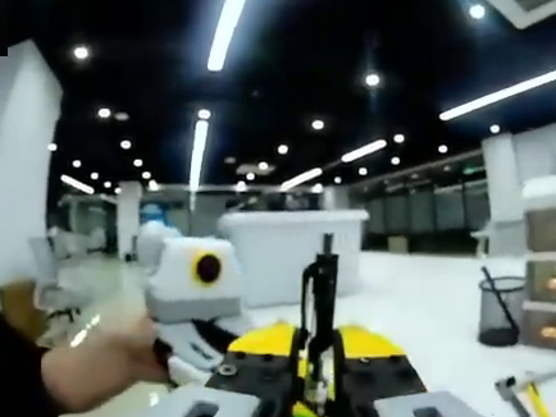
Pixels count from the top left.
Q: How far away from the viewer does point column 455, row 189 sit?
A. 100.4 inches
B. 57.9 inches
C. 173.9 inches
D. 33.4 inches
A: C. 173.9 inches
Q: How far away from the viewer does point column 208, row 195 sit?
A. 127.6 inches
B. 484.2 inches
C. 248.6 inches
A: C. 248.6 inches
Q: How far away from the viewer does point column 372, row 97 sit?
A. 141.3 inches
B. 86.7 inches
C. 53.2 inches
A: A. 141.3 inches
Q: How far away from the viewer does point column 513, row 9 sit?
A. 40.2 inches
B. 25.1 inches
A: A. 40.2 inches
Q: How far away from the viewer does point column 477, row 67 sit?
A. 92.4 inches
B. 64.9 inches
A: A. 92.4 inches
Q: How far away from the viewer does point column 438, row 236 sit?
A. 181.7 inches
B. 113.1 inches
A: A. 181.7 inches
